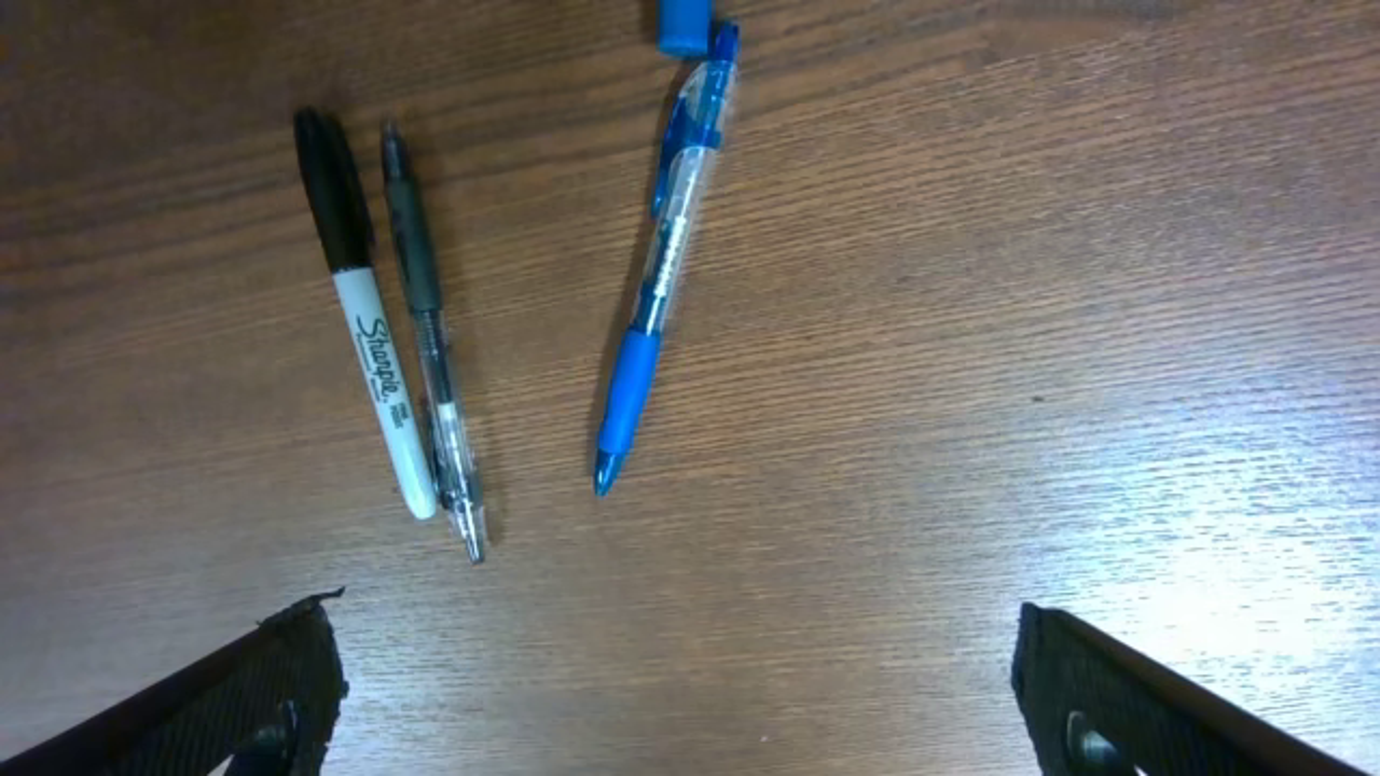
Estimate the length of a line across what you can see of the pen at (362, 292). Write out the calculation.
Real size ≈ 13.6 cm
Opposite edges: (310, 109), (426, 517)
Size in pixels = √((426 - 310)² + (517 - 109)²) = 424 px
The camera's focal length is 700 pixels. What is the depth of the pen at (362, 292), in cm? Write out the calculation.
Distance from the camera = focal length · real size / size in pixels = 700 · 13.6 / 424 = 22.5 cm
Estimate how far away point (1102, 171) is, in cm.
19.0
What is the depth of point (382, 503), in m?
0.251
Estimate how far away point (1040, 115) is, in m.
0.189
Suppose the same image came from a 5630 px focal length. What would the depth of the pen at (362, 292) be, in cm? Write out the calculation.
Distance from the camera = focal length · real size / size in pixels = 5630 · 13.6 / 424 = 180.6 cm
